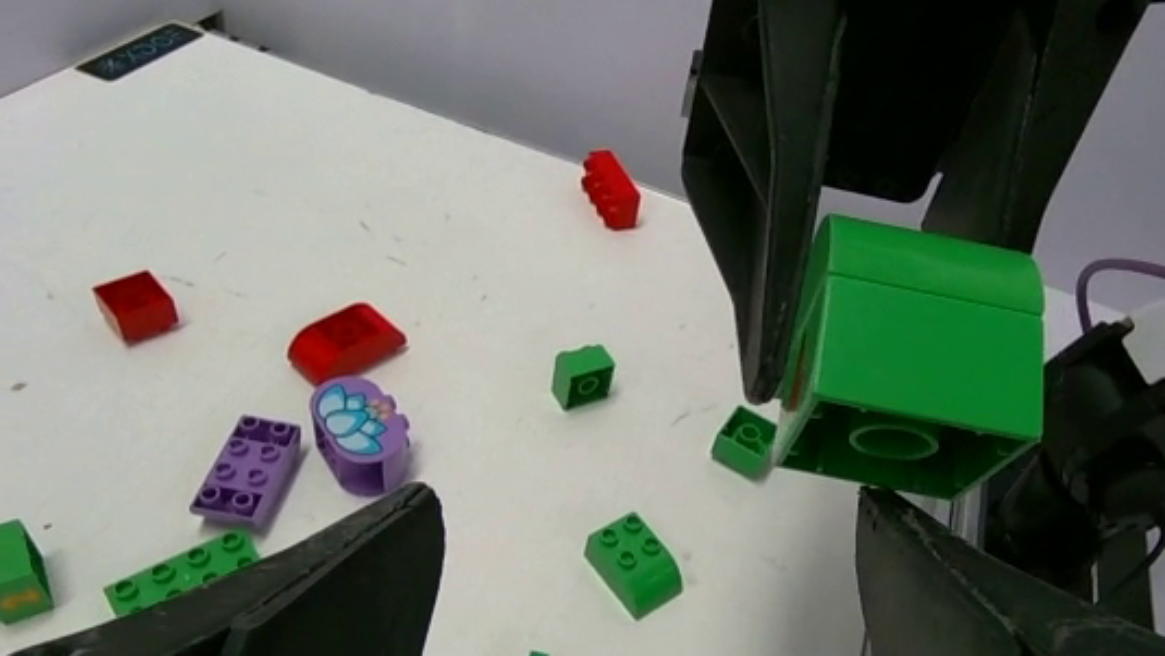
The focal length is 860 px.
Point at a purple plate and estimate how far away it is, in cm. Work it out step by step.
Pixel: (247, 471)
Endpoints: (225, 524), (278, 419)
Apparent size = sqrt((278 - 225)^2 + (524 - 419)^2) = 118 px
Real size: about 6.2 cm
Depth = focal length * real size / apparent size = 860 * 6.2 / 118 = 45.2 cm
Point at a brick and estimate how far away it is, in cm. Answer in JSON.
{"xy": [911, 347], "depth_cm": 11.8}
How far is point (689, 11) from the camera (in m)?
0.667
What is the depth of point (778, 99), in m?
0.152
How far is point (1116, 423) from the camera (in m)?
0.423
